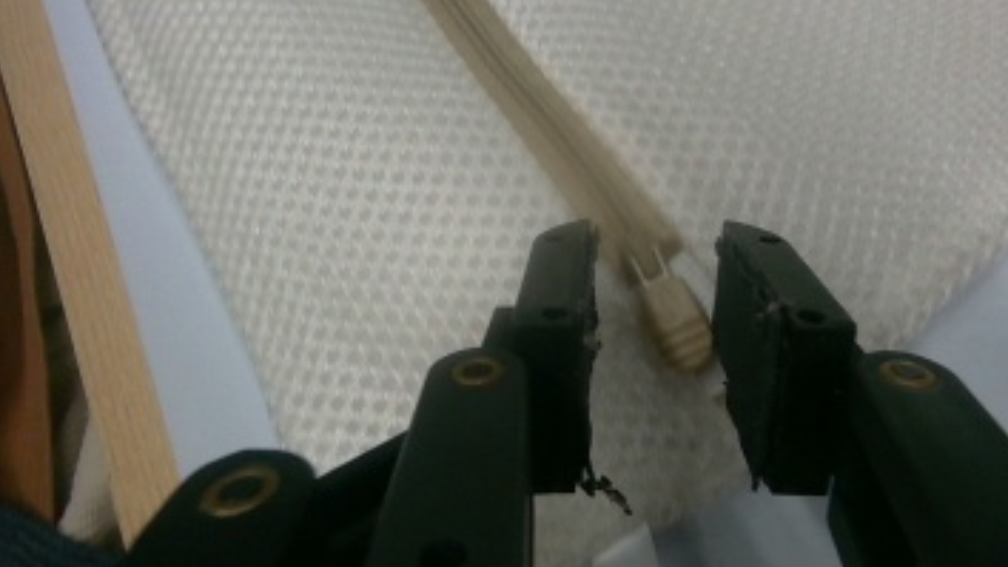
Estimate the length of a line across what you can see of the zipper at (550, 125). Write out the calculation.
Physical size ≈ 1.3 cm
Opposite edges: (525, 143), (577, 108)
Size in pixels = sqrt((577 - 525)^2 + (143 - 108)^2) = 63 px
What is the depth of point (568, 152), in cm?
11.8
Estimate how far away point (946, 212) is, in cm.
11.8
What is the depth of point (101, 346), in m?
0.14
